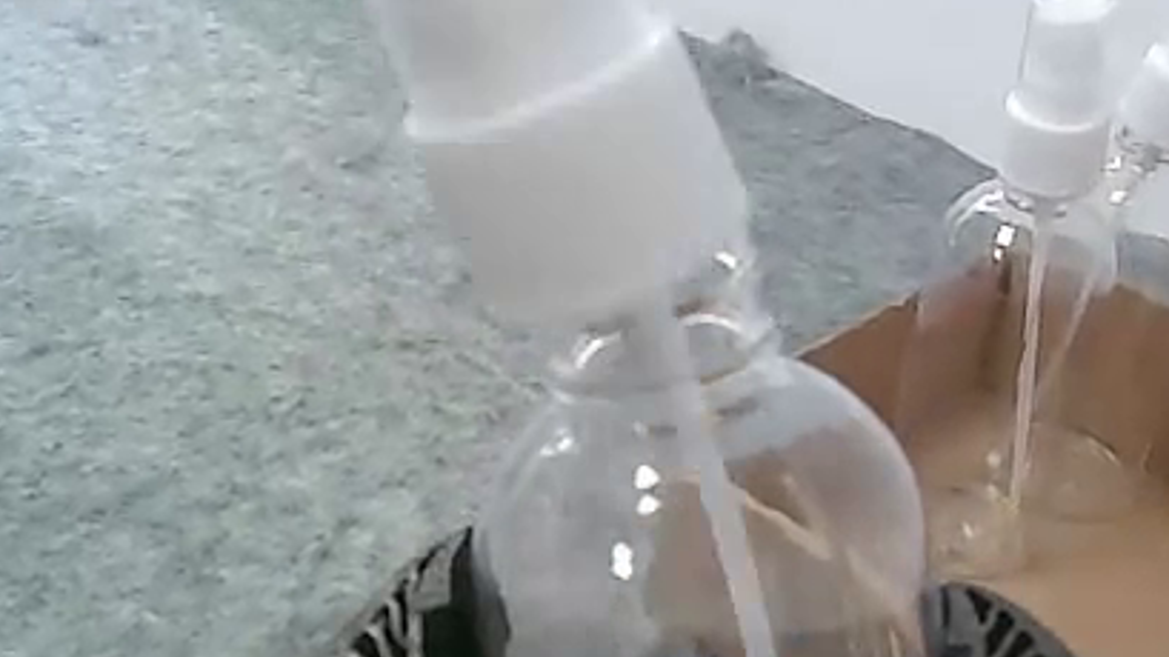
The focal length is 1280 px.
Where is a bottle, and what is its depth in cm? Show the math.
Location: (1027, 244)
Edge pixels: (937, 274), (1096, 293)
Apparent span = sqrt((1096 - 937)^2 + (293 - 274)^2) = 160 px
Actual span ≈ 3.7 cm
Distance = focal length * actual span / apparent span = 1280 * 3.7 / 160 = 29.6 cm
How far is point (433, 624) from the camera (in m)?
0.116
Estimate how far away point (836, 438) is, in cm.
11.5
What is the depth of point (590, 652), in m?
0.114
